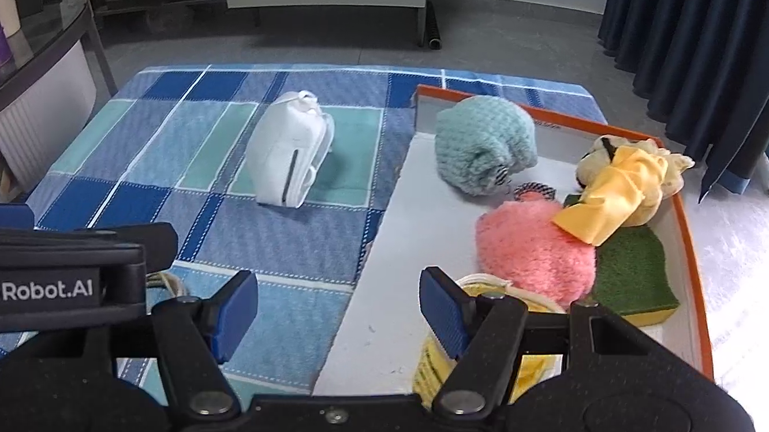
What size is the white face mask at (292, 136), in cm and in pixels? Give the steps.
Actual size ≈ 9.6 cm
Opposite edges: (260, 205), (313, 93)
Size in the image = √((313 - 260)² + (205 - 93)²) = 124 px
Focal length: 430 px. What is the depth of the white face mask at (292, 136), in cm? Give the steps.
Depth = focal length · actual size / size in the image = 430 · 9.6 / 124 = 33.3 cm
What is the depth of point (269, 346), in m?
0.246
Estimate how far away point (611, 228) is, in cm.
20.9
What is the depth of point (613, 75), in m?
1.236
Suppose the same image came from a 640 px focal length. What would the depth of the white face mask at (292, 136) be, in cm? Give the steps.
Depth = focal length · actual size / size in the image = 640 · 9.6 / 124 = 49.5 cm
